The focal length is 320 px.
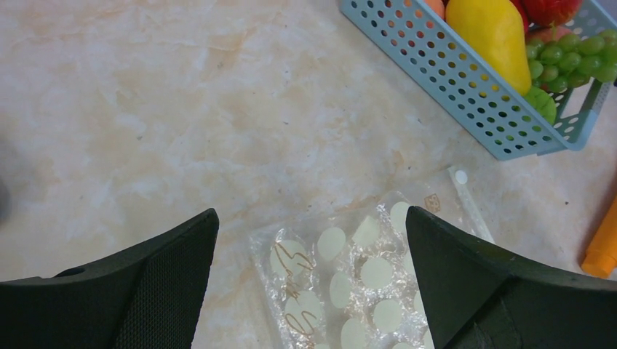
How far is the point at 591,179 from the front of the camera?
1.390 ft

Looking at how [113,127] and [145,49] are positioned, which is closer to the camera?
[113,127]

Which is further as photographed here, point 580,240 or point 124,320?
point 580,240

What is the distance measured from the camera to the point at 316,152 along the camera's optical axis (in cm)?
31.2

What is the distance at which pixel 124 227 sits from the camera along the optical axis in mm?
248

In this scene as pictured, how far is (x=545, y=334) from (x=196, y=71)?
1.013ft

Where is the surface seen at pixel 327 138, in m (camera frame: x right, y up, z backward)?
(0.014, 0.036, -0.319)

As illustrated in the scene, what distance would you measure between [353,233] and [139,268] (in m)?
0.235

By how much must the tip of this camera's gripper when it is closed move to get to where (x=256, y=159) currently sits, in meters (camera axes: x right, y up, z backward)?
(-0.053, 0.033, -0.143)

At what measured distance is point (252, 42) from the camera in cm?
31.9

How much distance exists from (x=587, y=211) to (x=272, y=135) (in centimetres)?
42.1

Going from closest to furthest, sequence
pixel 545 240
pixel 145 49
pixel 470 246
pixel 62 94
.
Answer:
pixel 470 246 → pixel 62 94 → pixel 145 49 → pixel 545 240

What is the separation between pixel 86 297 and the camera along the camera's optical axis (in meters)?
0.063

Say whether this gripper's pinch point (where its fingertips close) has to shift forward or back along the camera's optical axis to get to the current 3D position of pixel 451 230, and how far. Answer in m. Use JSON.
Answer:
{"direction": "back", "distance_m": 0.035}

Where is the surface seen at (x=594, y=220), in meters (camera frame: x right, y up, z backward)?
(0.368, -0.060, -0.407)

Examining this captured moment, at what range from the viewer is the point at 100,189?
0.817ft

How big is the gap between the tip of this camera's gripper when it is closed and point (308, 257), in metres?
0.119

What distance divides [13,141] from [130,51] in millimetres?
116

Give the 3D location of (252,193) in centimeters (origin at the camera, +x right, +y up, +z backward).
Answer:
(-5.5, -1.7, -28.4)

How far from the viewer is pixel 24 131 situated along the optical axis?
243 millimetres

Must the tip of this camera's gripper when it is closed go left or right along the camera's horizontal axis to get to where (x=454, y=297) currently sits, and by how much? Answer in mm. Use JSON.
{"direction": "right", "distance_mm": 45}

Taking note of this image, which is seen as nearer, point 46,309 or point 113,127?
point 46,309

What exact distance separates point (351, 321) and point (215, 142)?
0.669ft

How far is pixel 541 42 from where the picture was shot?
346 millimetres

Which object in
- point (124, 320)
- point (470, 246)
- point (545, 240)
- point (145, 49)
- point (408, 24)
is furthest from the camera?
point (545, 240)

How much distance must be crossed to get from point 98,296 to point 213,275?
20.4 cm

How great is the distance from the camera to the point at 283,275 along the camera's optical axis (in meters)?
0.253
